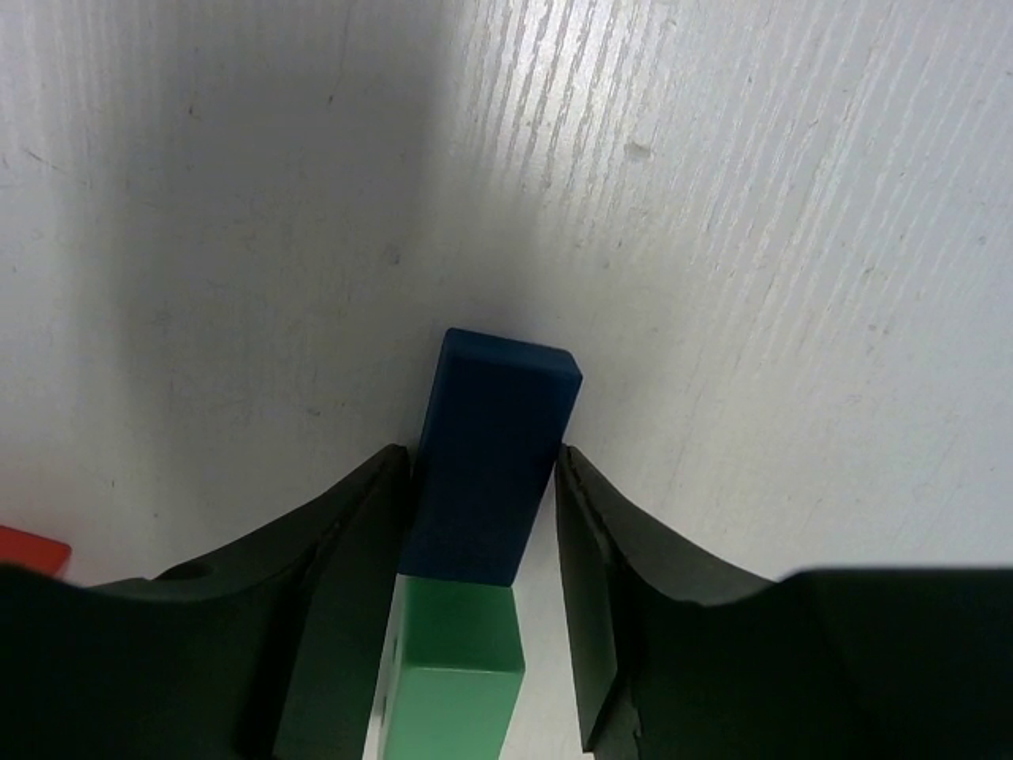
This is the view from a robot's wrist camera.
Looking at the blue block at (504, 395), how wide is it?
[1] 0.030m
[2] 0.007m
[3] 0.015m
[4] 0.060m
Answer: [1]
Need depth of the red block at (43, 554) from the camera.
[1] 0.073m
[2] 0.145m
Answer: [2]
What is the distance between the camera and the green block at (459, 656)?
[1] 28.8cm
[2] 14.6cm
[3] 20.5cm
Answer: [2]
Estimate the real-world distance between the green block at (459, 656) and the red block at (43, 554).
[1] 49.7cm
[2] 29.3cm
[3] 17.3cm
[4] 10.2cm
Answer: [4]
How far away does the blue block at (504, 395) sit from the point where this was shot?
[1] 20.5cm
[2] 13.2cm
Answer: [2]
